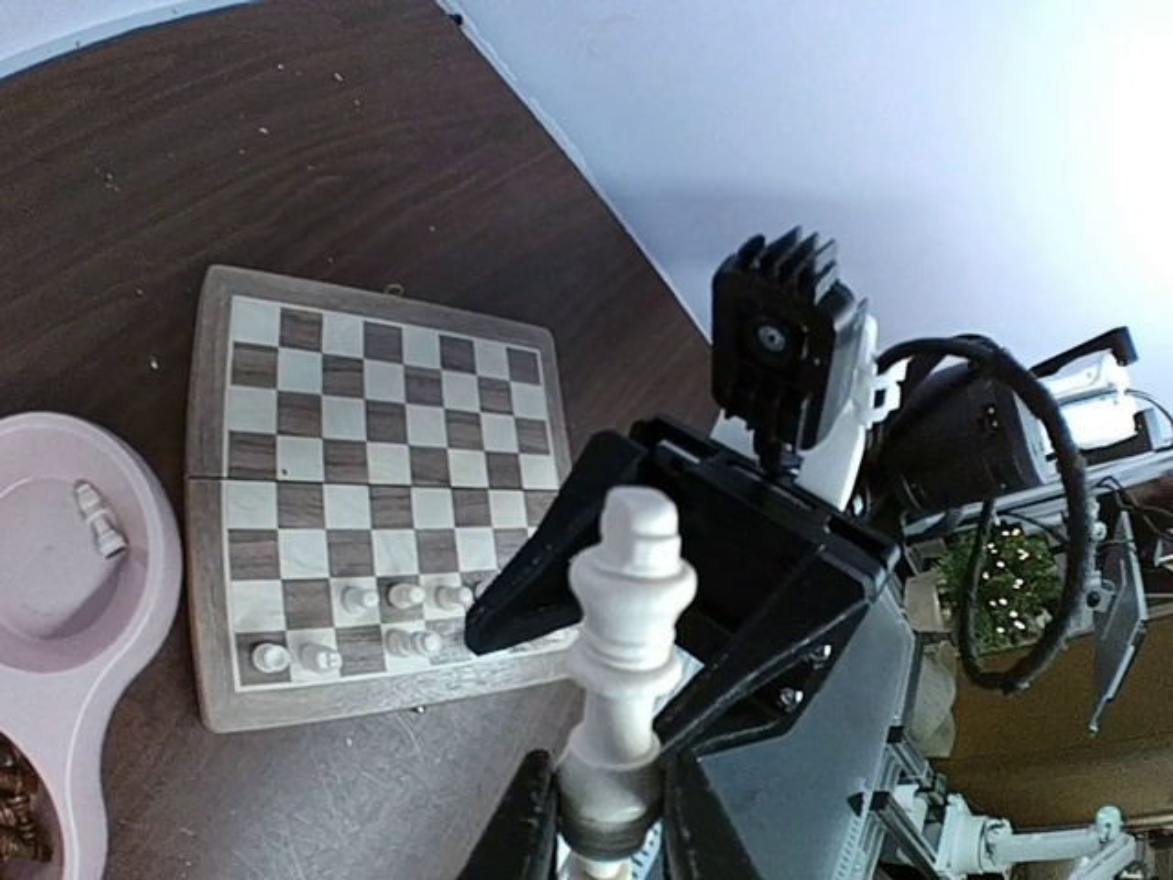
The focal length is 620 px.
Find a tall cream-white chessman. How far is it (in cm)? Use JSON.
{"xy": [633, 585], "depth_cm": 7.7}
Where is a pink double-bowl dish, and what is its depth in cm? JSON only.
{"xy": [92, 558], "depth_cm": 25.7}
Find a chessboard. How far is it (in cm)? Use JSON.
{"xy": [376, 435], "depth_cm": 38.8}
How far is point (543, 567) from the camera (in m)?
0.17
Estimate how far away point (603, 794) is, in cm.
8.2
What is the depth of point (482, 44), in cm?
65.0
